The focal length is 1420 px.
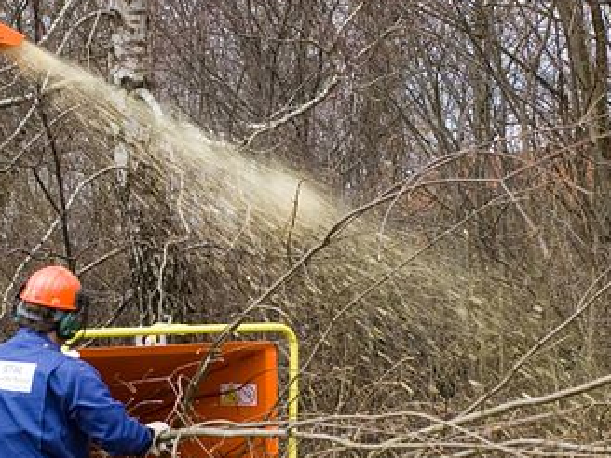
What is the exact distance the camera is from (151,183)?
7773mm

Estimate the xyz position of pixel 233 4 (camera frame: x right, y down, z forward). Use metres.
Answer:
(-0.64, -1.99, 12.68)

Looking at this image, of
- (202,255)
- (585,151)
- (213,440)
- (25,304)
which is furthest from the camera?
(585,151)

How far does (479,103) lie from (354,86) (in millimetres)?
970

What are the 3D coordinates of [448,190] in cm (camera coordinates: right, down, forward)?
(100, -27, 1010)

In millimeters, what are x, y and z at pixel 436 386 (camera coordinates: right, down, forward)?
(698, 838, 7578)

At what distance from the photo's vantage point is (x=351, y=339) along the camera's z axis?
724 centimetres

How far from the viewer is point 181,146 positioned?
26.4 feet

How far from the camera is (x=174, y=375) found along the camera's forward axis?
17.7ft

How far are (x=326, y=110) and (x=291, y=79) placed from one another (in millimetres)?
421

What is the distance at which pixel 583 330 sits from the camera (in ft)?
25.4

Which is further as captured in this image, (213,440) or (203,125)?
(203,125)

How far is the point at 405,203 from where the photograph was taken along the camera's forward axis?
951cm

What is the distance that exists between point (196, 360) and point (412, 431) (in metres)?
1.20

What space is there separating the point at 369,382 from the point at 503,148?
3.96 metres

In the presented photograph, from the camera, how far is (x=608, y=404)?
4.49 meters

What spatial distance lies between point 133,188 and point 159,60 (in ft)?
17.1

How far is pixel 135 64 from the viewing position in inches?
307

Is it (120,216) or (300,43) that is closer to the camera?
(120,216)

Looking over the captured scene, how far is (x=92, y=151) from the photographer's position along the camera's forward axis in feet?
29.3

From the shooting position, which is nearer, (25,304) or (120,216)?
(25,304)

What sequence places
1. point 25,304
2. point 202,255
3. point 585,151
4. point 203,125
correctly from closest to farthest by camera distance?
1. point 25,304
2. point 202,255
3. point 585,151
4. point 203,125

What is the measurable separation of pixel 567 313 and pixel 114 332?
11.1 feet
